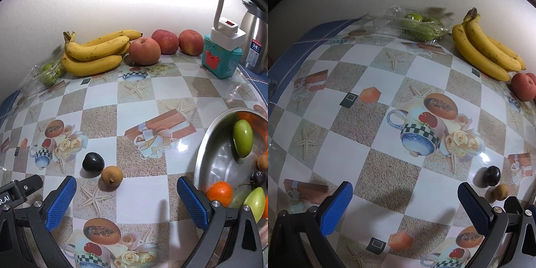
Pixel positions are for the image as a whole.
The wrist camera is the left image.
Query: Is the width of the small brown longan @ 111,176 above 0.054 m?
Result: No
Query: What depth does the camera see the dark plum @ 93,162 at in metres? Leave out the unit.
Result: 0.156
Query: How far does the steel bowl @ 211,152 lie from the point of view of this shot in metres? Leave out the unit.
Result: 0.138
